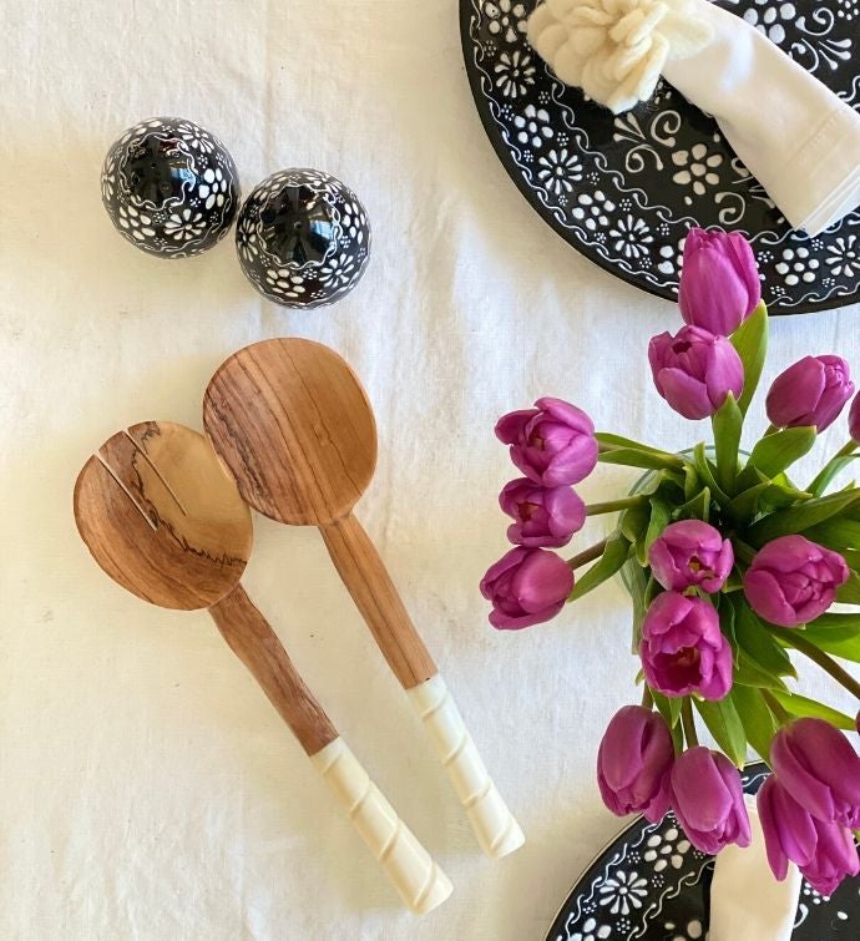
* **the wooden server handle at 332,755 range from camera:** 0.69 meters
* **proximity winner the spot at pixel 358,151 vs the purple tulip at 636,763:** The purple tulip at 636,763
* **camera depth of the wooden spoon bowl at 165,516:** 0.70 meters
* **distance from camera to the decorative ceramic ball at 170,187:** 0.65 meters
